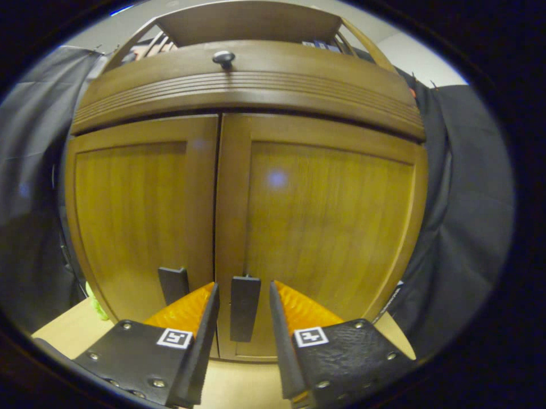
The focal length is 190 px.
Under 280 mm from the camera, the wooden shoe cabinet located at x=243, y=84? Return a boolean.
True
In this photo, does point x=393, y=180 lie less than 90 mm from the point the shot was taken from? Return a boolean.
False
What is the distance between the camera and point x=97, y=212?
Approx. 151 mm.
Depth estimate for point x=392, y=171, please.
Approx. 176 mm.
Work out how far point x=268, y=78 is from the camera's viewpoint.
Approx. 139 mm.
